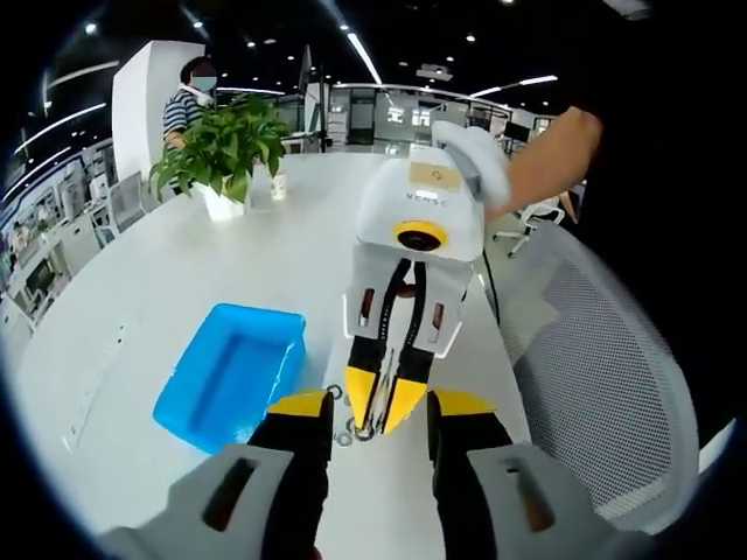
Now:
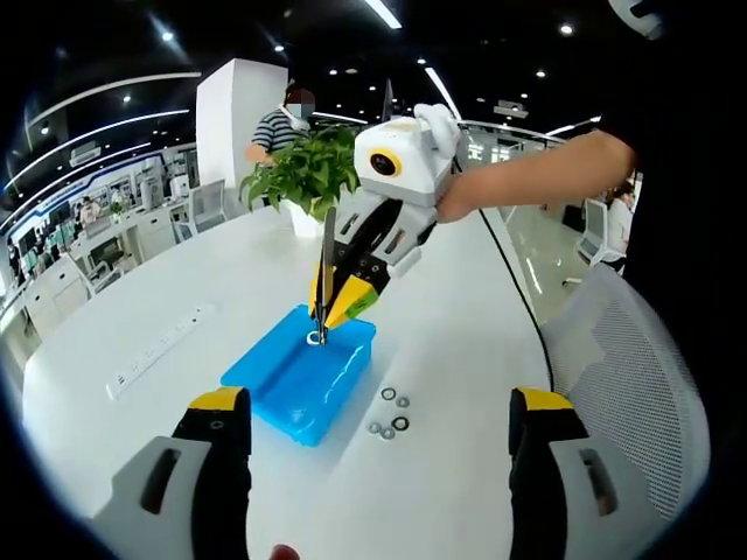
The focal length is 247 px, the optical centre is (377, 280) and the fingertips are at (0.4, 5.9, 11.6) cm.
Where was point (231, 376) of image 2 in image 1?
[164, 402]
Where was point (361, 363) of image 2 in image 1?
[296, 363]
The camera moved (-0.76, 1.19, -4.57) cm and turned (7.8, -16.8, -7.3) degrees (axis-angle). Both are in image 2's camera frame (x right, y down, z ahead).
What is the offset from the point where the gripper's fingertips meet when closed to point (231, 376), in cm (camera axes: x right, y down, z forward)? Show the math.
Match in image 1: (164, 402)
Lens distortion: too large to triangulate
Depth by eye ≈ 22.5 cm
Right of the camera ≈ -16.3 cm
Down from the camera ≈ 10.6 cm
From the fingertips = (right, down, depth) − fingertips = (-16.3, 10.6, 22.5) − (0.4, 5.9, 11.6) = (-16.7, 4.7, 10.9) cm
Would closing now pinch that exact spot? no
